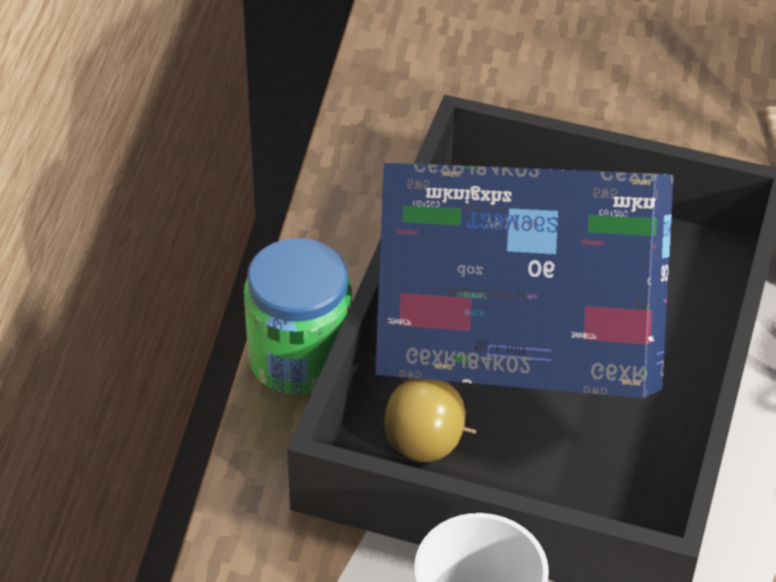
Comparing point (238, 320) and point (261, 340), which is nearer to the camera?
point (261, 340)

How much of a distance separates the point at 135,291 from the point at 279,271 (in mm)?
703

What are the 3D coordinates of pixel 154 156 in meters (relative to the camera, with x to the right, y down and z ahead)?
(-0.262, -0.151, 2.077)

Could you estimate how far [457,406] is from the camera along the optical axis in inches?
54.30

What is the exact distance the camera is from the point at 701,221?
5.182ft

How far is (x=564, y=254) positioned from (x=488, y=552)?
22.2 centimetres

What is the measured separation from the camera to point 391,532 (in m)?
1.362

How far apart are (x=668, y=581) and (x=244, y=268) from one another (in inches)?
56.14

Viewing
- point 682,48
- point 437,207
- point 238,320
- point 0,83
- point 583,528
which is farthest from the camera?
point 238,320

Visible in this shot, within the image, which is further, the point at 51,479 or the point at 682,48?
the point at 51,479

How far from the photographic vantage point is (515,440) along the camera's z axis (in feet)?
4.675

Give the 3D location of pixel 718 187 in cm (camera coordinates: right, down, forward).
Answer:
(27.7, -8.6, 154.6)

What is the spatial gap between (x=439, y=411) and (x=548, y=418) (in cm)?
11.3

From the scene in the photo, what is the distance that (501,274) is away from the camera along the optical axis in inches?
53.26

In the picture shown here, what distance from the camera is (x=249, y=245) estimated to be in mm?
2676

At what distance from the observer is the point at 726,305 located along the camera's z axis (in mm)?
1522

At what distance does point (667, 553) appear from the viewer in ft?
4.187
